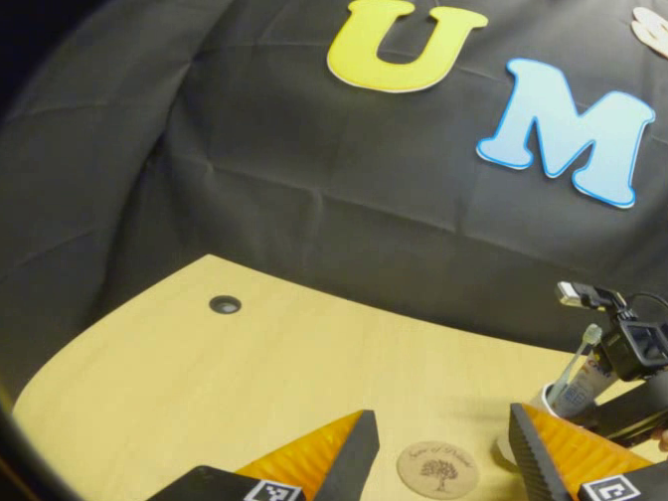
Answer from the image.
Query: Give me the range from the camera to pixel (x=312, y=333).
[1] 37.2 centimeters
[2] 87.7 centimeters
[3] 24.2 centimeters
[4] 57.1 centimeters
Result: 4
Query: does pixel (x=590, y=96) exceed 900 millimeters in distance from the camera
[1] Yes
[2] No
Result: 2
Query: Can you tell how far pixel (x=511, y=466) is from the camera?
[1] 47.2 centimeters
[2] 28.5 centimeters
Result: 2
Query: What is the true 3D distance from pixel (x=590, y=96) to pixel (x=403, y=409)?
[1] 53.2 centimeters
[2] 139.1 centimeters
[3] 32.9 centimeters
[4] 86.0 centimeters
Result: 4
